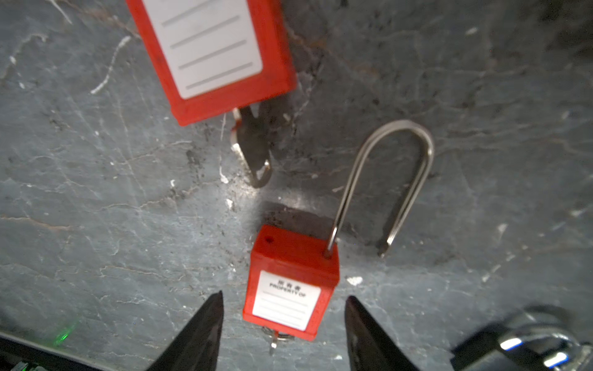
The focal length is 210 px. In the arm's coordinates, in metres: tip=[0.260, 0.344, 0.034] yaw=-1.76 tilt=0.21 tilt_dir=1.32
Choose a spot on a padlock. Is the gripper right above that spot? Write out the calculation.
Padlock: pixel (293, 281)
Going straight down, the gripper lands at: (282, 298)
Gap right in the picture ≈ 0.005 m
Gap up in the picture ≈ 0.012 m
Picture right, in the arm's axes = (cos(yaw), sin(yaw)) = (cos(-1.76), sin(-1.76)) = (-0.188, -0.982)
Picture up, in the arm's axes = (-sin(yaw), cos(yaw)) = (0.982, -0.188)
Move = gap right × picture right + gap up × picture up = 0.005 × (-0.188, -0.982) + 0.012 × (0.982, -0.188) = (0.011, -0.007) m
Target = tip + move = (0.260, 0.344) + (0.011, -0.007) = (0.271, 0.337) m
Distance to move = √(0.011² + (-0.007)²) = 0.013 m
Lined up (within 0.02 m)? 0.013 < 0.02, so yes
